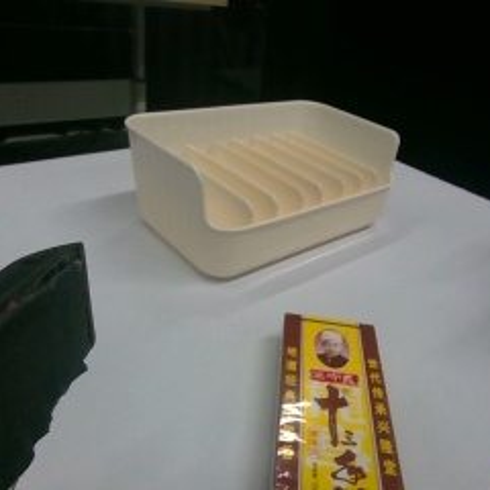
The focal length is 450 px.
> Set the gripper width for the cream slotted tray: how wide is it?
9.7 inches
